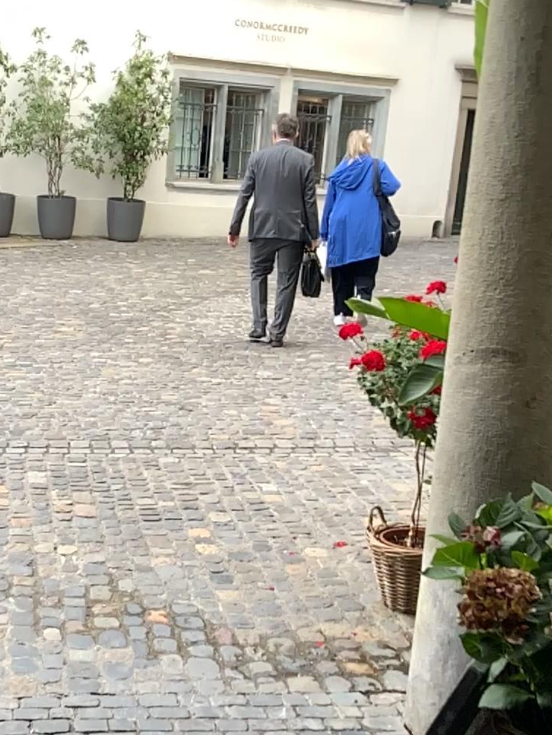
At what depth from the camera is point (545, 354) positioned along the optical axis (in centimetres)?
298

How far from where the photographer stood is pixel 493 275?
3.03 metres

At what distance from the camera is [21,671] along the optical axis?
3.41m

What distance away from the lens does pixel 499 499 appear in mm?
3024

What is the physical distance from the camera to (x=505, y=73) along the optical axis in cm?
297

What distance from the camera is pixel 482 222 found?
10.0ft

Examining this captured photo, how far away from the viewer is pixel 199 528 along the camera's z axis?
4881 millimetres

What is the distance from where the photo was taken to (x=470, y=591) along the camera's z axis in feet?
8.85

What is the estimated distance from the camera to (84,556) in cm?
445
